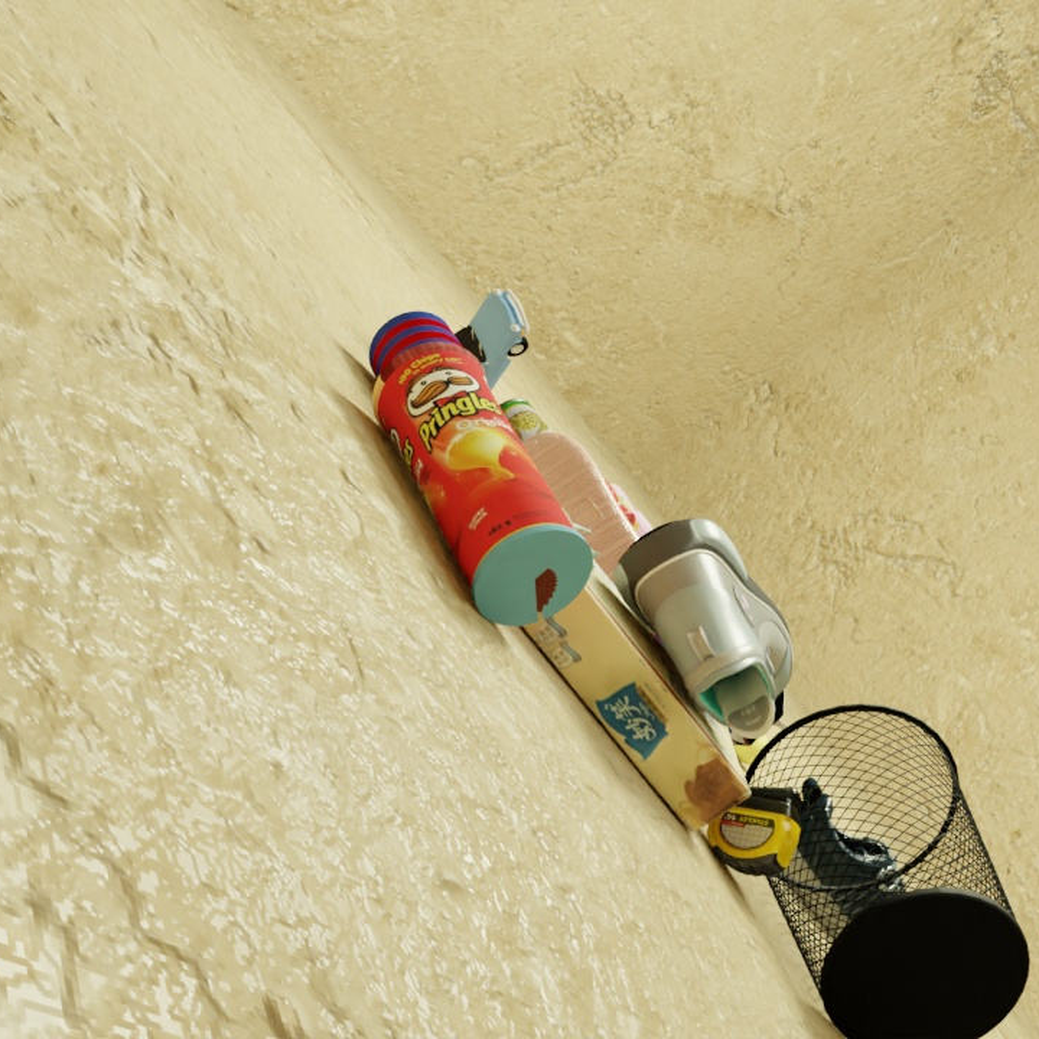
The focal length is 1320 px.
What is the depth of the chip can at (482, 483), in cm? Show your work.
Opposite edges: (418, 349), (558, 613)
Physical size across the line of sight ≈ 20.4 cm
Size in the image = √((558 − 418)² + (613 − 349)²) = 299 px
Depth = focal length × physical size / size in the image = 1320 × 20.4 / 299 = 90.1 cm
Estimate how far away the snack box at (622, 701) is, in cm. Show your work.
Opposite edges: (566, 607), (728, 808)
Physical size across the line of sight ≈ 19.4 cm
Size in the image = √((728 − 566)² + (808 − 607)²) = 258 px
Depth = focal length × physical size / size in the image = 1320 × 19.4 / 258 = 99.3 cm
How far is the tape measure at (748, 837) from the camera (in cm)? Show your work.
Opposite edges: (706, 831), (801, 831)
Physical size across the line of sight ≈ 7.0 cm
Size in the image = 801 − 706 = 95 px
Depth = focal length × physical size / size in the image = 1320 × 7.0 / 95 = 97.3 cm
